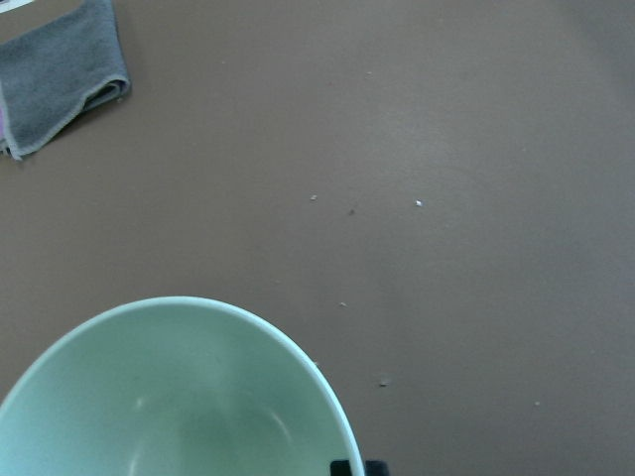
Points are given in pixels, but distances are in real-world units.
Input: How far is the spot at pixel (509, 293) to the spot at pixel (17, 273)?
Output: 289 millimeters.
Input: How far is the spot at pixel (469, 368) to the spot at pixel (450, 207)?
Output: 80 millimeters.
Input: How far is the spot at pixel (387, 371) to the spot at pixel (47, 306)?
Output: 204 millimeters.
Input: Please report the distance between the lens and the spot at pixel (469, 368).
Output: 201 millimeters.
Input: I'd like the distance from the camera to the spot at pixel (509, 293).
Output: 210 millimeters.
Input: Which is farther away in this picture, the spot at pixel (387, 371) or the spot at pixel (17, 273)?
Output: The spot at pixel (17, 273).
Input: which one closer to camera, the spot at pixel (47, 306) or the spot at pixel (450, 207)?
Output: The spot at pixel (450, 207).
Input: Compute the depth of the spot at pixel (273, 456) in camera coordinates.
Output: 196 millimeters.
